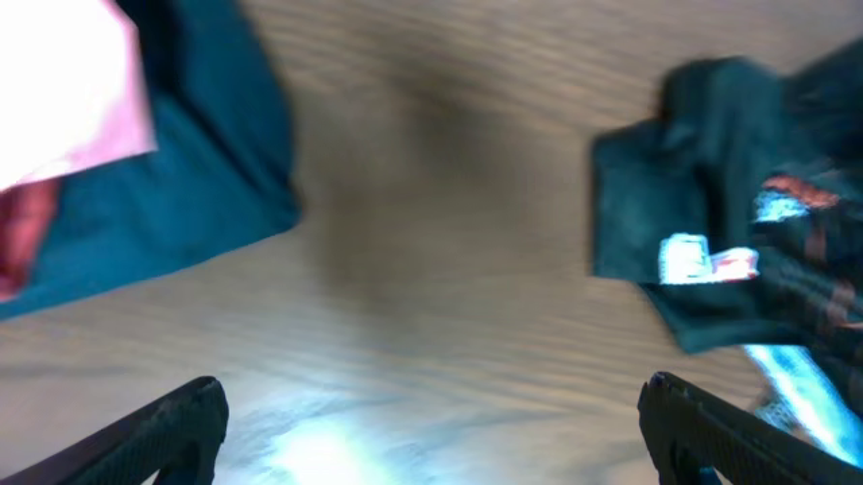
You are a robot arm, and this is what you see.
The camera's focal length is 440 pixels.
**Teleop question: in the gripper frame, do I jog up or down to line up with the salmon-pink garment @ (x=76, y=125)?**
up

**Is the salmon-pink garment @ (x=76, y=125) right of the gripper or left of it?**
left

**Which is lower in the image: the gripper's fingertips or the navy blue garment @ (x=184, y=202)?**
The gripper's fingertips

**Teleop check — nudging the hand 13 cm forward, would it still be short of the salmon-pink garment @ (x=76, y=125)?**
Nope

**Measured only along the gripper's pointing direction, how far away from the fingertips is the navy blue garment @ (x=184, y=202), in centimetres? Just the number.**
12.6

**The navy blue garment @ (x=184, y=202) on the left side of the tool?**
Yep

